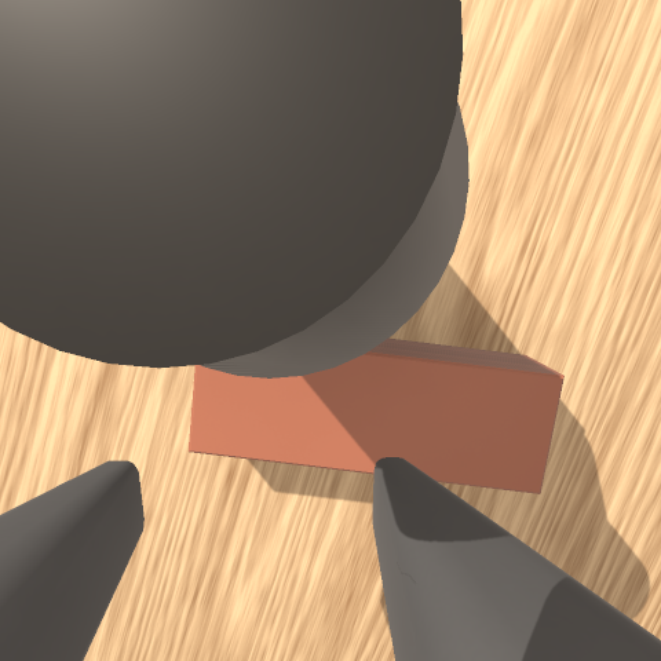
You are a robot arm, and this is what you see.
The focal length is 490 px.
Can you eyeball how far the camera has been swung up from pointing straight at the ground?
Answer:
9 deg
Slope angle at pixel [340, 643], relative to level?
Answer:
0 deg
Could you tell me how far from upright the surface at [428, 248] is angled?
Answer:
26 deg
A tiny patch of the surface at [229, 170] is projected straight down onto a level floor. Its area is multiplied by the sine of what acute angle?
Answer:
90 deg
